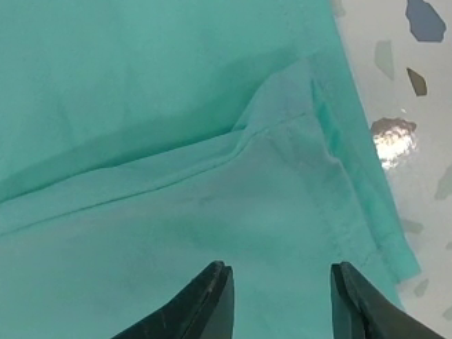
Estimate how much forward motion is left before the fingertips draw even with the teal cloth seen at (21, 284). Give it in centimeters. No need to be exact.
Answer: 3 centimeters
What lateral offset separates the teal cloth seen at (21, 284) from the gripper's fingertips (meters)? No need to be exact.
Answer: left by 0.10 meters
